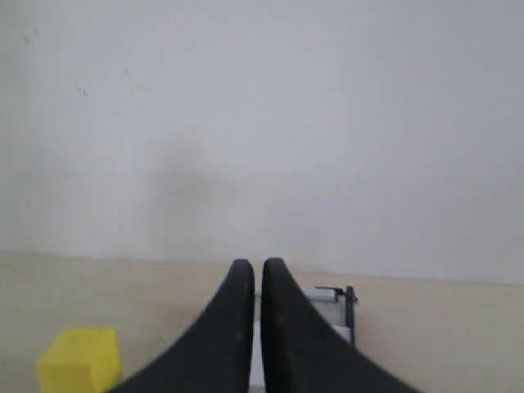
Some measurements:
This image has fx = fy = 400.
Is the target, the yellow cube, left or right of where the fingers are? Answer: left
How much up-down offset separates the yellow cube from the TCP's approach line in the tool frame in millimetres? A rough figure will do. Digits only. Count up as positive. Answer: -258
